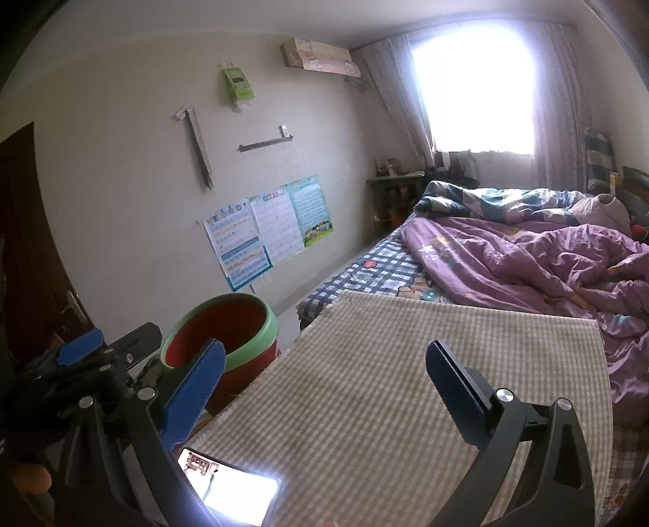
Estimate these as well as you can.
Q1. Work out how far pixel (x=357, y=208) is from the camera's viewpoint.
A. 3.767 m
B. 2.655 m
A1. B

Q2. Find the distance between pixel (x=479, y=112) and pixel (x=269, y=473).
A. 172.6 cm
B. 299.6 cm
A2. B

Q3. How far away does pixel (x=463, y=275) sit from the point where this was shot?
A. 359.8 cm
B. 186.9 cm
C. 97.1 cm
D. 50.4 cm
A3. C

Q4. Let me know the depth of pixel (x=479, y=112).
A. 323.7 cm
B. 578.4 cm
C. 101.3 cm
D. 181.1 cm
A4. D

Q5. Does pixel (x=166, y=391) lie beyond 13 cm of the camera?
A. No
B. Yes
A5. A

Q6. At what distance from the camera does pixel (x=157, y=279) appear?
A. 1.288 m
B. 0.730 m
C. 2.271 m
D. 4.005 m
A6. A

